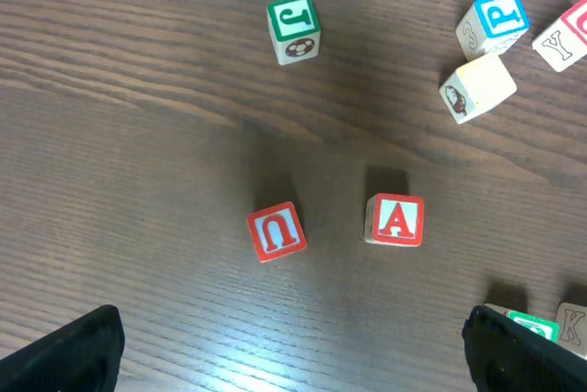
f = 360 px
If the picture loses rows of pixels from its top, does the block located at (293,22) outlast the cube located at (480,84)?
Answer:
No
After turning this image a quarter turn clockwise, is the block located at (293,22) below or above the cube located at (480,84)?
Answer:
Above
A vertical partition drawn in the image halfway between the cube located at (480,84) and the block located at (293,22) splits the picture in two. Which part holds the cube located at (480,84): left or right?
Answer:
Right
